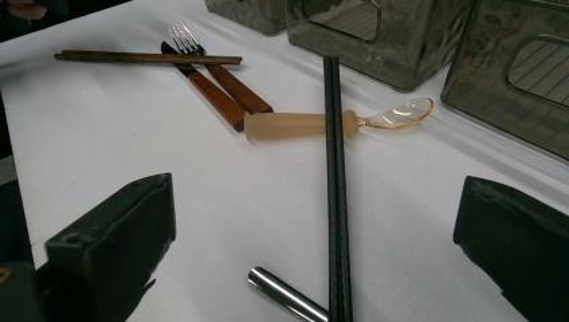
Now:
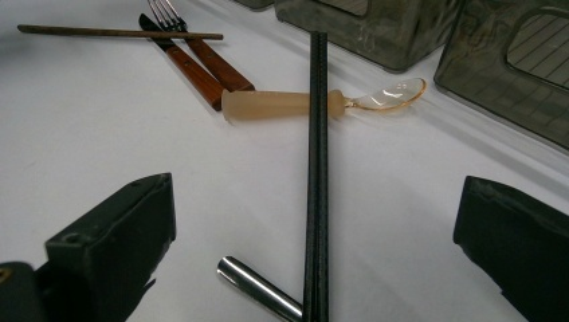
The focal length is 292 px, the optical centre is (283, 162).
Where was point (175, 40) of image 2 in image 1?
[195, 66]
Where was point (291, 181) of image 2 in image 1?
[312, 196]
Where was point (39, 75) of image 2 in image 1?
[73, 102]
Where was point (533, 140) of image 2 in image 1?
[538, 153]
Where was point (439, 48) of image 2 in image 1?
[445, 67]
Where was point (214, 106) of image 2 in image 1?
[235, 128]
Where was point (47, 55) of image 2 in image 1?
[78, 83]
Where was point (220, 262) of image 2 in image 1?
[250, 272]
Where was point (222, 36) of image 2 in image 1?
[239, 60]
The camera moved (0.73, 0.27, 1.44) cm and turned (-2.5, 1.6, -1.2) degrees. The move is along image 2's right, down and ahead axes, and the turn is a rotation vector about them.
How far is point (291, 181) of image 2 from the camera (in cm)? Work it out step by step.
Match in image 1: (312, 196)
Lens distortion: small
Without the rotation = (312, 196) rotated by (2.5, -1.6, 1.2) degrees = (303, 184)
Disparity in x = 303 - 291 = 12 px
Pixels from centre = 303 - 283 = 20 px
Depth = (focal length · move right - pixels from centre · move ahead) / disparity = (292 · 0.73 - 20 · 1.44) / 12 = (213.16 - 28.8) / 12 = 184.36 / 12 = 15.4 cm
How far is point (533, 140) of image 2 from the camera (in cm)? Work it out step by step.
Match in image 1: (538, 153)
Lens distortion: small
Without the rotation = (538, 153) rotated by (2.5, -1.6, 1.2) degrees = (525, 146)
Disparity in x = 525 - 533 = -8 px, too small to triangulate
Depth by eye ≈ 16.3 cm
